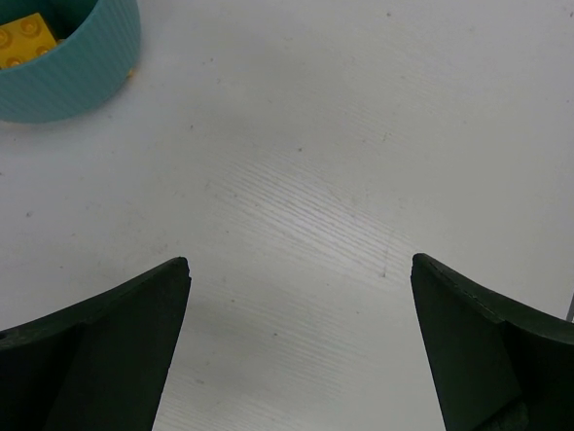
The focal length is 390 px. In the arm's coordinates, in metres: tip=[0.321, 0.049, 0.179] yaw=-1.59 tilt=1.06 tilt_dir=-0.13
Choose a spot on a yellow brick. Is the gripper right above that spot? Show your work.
Yellow brick: pixel (26, 39)
Spot straight below the gripper: (267, 274)
Offset right in the picture ~ -0.142 m
Offset up in the picture ~ 0.126 m
Picture right, in the arm's axes = (cos(yaw), sin(yaw)) = (cos(-1.59), sin(-1.59)) = (-0.019, -1.000)
Picture up, in the arm's axes = (-sin(yaw), cos(yaw)) = (1.000, -0.019)
Move = offset right * picture right + offset up * picture up = -0.142 * (-0.019, -1.000) + 0.126 * (1.000, -0.019) = (0.129, 0.140) m
New position = tip + move = (0.321, 0.049) + (0.129, 0.140) = (0.450, 0.189) m
Length of the move = sqrt(0.129**2 + 0.140**2) = 0.190 m
Lined up (within 0.02 m)? 0.190 >= 0.02, so no
